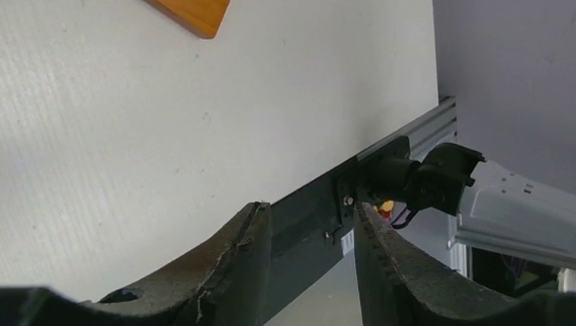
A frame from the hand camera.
Prompt: Along the camera's depth axis, how much farther is the spot at [308, 190] than the spot at [22, 113], in cm? A rough figure will do.
Response: Compared with the spot at [22, 113], the spot at [308, 190] is farther from the lens by 23 cm.

Prompt: Camera distance of the spot at [194, 32], in cm? A rough figure will do.
Response: From the viewpoint of this photo, the spot at [194, 32] is 39 cm away.

Prompt: Estimate the distance from the camera to the spot at [446, 192]. Answer in cm. A rough figure will do.
Response: The spot at [446, 192] has a depth from the camera of 53 cm.

Prompt: I need to know which of the spot at [477, 50] and the spot at [90, 91] is farther from the camera.
Response: Of the spot at [477, 50] and the spot at [90, 91], the one with the larger depth is the spot at [477, 50].

Prompt: Estimate the camera's range to the spot at [552, 60]. Answer in cm. A rough figure will do.
Response: The spot at [552, 60] appears at a camera distance of 70 cm.

